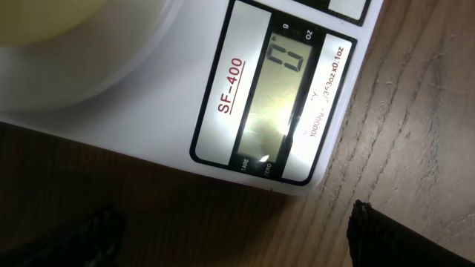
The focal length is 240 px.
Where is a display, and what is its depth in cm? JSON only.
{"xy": [287, 54], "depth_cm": 10.0}
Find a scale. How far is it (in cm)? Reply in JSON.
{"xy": [225, 110], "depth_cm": 9.9}
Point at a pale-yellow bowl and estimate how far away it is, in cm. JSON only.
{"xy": [35, 19], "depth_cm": 7.5}
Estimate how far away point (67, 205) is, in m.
0.125
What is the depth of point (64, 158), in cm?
12.1
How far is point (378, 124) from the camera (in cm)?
12.4
